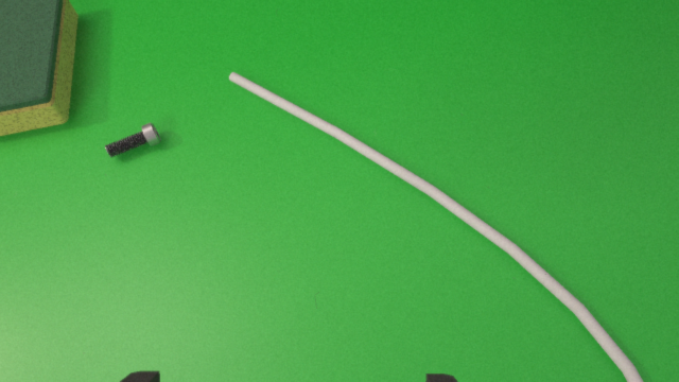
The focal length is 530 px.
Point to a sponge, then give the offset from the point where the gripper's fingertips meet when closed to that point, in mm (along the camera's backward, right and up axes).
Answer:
[35, 63], offset (-181, -164, 117)

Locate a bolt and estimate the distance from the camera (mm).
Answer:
(135, 140), 290 mm

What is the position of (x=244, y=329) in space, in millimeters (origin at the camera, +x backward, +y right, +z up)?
(-240, -43, -63)

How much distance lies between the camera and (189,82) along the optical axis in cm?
32.1

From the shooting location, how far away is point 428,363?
22.6 centimetres

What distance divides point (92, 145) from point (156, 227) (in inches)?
2.82

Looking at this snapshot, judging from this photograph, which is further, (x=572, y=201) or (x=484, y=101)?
(x=484, y=101)

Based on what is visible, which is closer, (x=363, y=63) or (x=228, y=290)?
(x=228, y=290)

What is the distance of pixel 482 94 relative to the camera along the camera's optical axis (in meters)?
0.299

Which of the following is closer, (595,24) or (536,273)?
(536,273)

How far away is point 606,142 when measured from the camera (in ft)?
0.907

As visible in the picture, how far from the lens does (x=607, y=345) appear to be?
220mm

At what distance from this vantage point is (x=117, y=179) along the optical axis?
0.944 ft

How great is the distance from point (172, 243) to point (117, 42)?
0.158m

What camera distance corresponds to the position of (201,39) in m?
0.339

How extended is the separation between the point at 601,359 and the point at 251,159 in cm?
19.2

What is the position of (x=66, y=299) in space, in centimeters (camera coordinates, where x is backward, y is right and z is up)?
(-25.4, -13.1, -5.2)

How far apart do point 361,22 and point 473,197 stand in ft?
0.465

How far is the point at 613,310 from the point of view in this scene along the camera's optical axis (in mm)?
232
